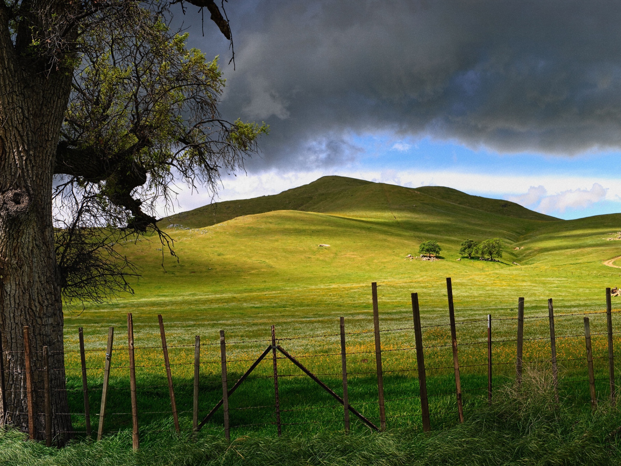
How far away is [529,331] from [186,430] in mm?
20067

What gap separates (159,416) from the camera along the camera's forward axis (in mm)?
12007

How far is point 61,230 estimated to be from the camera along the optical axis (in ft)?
41.2

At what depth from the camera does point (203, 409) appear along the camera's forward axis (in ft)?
41.5

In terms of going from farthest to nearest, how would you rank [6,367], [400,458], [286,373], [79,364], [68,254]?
1. [79,364]
2. [286,373]
3. [68,254]
4. [6,367]
5. [400,458]

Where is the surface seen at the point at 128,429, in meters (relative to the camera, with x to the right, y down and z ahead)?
(-3.76, 4.07, 9.84)

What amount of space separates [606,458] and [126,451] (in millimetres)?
8139

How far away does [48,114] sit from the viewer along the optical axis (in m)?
10.4

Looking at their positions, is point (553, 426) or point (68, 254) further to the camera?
point (68, 254)

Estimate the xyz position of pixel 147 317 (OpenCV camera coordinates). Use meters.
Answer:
(-14.57, 7.53, 42.43)

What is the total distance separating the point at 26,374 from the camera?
32.3 feet

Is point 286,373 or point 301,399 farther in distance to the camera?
point 286,373

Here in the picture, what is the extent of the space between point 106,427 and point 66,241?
4781 mm

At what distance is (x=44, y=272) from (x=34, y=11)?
552cm

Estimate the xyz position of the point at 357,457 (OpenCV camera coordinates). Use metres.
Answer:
(0.75, 3.56, 7.38)

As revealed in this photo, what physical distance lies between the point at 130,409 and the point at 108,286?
134 inches

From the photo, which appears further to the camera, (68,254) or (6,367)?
(68,254)

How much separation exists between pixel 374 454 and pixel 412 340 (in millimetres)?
17733

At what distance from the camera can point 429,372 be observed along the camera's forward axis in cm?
1575

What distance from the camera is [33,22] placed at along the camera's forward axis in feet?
33.6

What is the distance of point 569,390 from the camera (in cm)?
1183

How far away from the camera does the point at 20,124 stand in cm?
996

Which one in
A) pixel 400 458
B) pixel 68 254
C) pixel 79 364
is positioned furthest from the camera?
pixel 79 364
